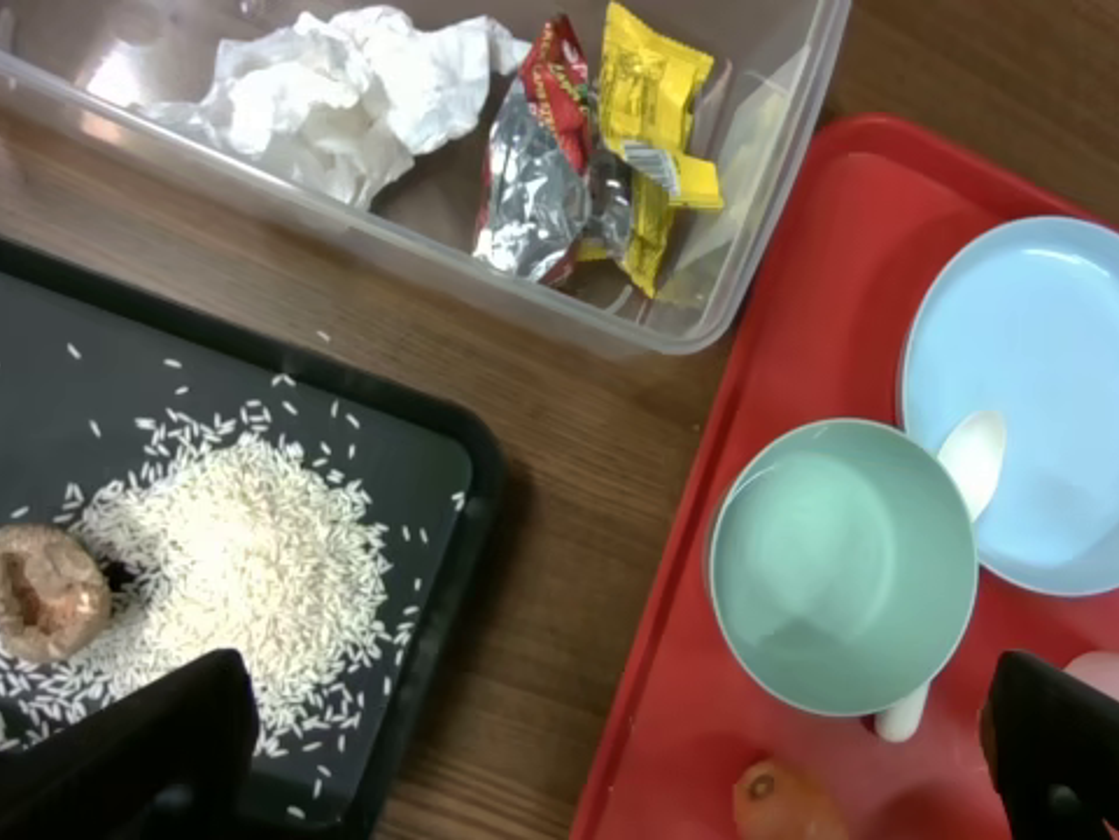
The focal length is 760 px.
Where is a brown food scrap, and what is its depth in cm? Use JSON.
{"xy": [43, 584], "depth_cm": 26.3}
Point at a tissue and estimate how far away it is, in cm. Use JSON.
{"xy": [341, 94], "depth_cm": 26.6}
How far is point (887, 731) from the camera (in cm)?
34.8
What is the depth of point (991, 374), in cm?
37.9
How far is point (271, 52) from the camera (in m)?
0.261
